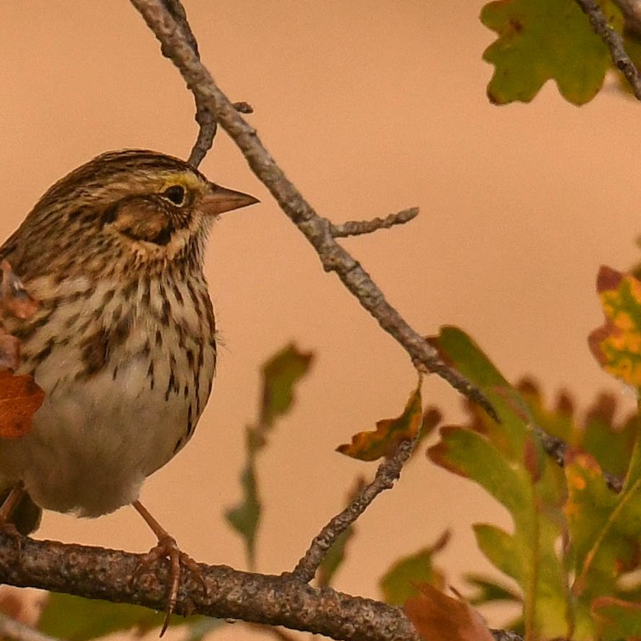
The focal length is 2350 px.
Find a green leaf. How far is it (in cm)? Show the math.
Position in the image: (513, 488)
Opposite edges: (461, 331), (560, 637)
Size in the image = √((560 − 461)² + (637 − 331)²) = 322 px
Physical size ≈ 6.5 cm
Distance from the camera = focal length × physical size ÷ size in the image = 2350 × 6.5 ÷ 322 = 47.4 cm
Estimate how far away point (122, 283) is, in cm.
77.1
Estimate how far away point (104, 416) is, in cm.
74.8
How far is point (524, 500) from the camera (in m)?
0.47
